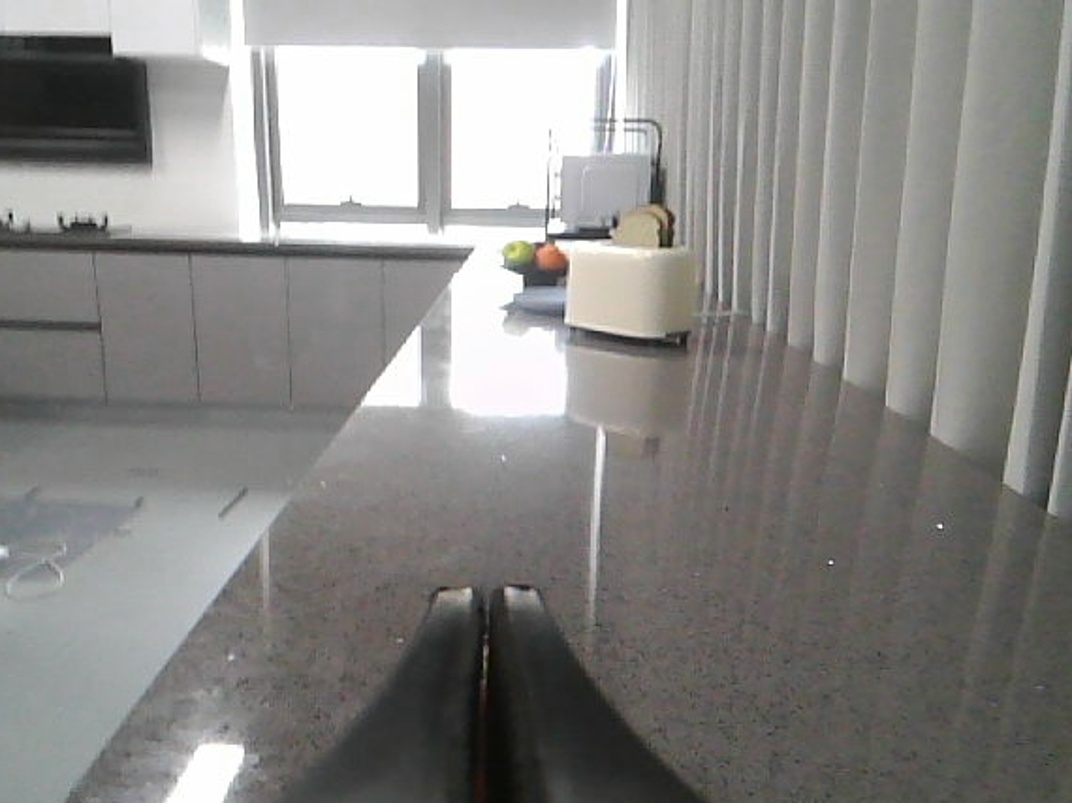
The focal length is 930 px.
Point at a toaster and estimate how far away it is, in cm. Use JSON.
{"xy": [634, 290], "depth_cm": 156.3}
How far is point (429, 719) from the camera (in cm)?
8.4
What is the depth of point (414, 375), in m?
1.34
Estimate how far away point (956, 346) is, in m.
1.00
